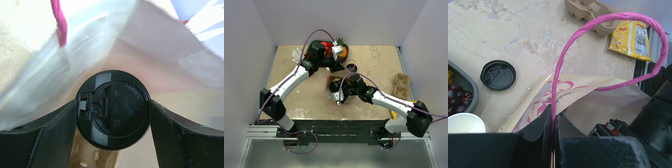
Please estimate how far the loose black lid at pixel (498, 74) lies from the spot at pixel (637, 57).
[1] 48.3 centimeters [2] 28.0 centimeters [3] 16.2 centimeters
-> [1] 48.3 centimeters
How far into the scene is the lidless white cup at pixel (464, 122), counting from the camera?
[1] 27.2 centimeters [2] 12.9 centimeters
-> [1] 27.2 centimeters
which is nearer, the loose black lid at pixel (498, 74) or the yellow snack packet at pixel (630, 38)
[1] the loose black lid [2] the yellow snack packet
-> [1] the loose black lid
